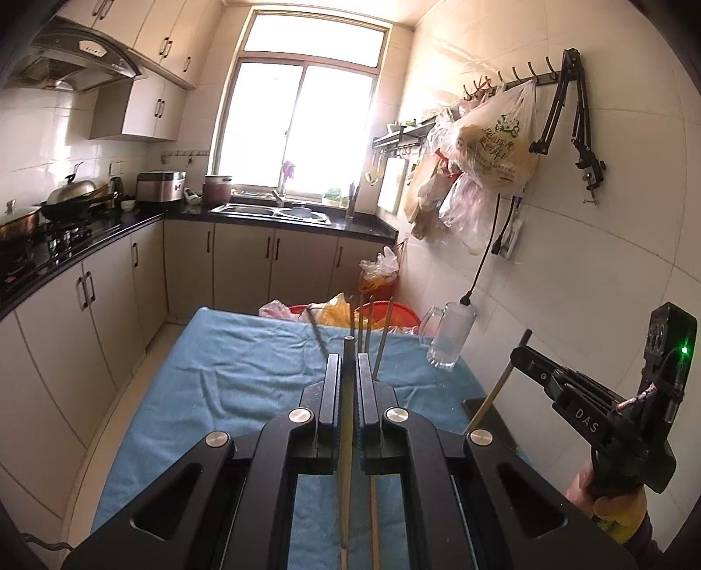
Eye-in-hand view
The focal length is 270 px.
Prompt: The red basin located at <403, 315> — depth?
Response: 111.0 cm from the camera.

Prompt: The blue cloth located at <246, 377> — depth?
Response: 47.0 cm from the camera.

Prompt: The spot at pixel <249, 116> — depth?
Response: 170.0 cm from the camera.

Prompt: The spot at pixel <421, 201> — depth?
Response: 104.4 cm from the camera.

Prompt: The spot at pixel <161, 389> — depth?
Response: 37.2 cm from the camera.

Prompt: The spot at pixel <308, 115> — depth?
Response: 176.4 cm from the camera.

